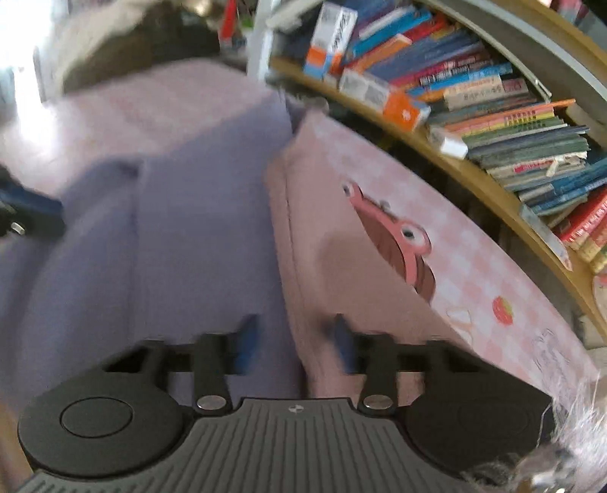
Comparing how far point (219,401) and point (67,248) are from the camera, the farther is point (67,248).
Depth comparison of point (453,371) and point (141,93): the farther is point (141,93).
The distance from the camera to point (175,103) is thirty-six centimetres.
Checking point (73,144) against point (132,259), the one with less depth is point (132,259).
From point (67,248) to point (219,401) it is seventeen centimetres.
